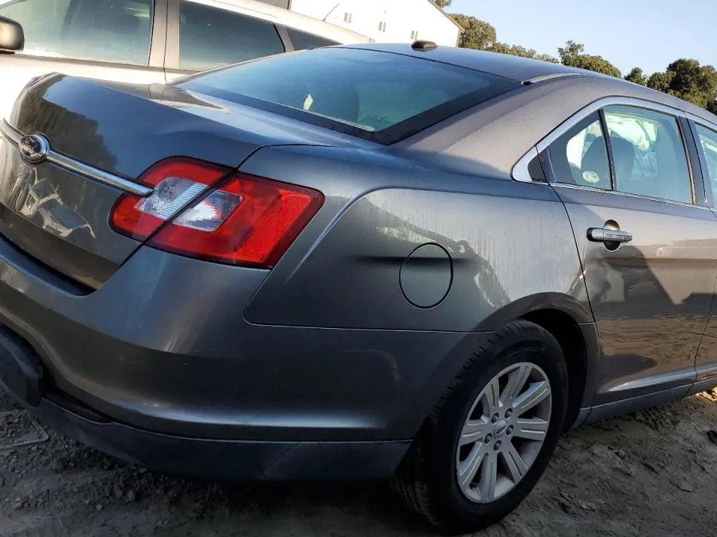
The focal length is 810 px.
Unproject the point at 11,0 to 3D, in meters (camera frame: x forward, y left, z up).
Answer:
(5.11, 2.10, 1.63)

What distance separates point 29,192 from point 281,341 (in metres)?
0.94

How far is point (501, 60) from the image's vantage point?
3331 millimetres

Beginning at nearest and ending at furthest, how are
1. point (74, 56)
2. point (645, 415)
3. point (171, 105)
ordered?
point (171, 105) → point (645, 415) → point (74, 56)

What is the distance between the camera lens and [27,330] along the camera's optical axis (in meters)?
2.30

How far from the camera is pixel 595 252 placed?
291 centimetres

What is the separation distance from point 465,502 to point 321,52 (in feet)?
6.57

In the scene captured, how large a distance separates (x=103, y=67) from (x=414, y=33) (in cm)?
4365

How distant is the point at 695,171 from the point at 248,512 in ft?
8.21

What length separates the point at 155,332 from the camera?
6.68 ft

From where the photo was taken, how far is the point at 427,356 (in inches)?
92.9

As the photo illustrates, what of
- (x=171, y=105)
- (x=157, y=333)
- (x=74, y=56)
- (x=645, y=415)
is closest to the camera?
(x=157, y=333)

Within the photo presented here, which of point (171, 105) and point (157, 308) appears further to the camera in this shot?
point (171, 105)

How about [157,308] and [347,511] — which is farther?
[347,511]

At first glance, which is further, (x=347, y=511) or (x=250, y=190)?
(x=347, y=511)

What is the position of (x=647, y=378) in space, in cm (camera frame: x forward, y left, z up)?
(347, -126, -48)

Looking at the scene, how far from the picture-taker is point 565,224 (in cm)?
279

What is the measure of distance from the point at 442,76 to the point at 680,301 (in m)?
1.42

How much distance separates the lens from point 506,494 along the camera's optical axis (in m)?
2.84

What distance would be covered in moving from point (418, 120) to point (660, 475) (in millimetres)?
2109

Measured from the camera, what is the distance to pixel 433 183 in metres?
2.39

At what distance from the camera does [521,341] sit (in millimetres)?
2630

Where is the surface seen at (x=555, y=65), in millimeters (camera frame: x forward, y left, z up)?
(3406, -831, 858)
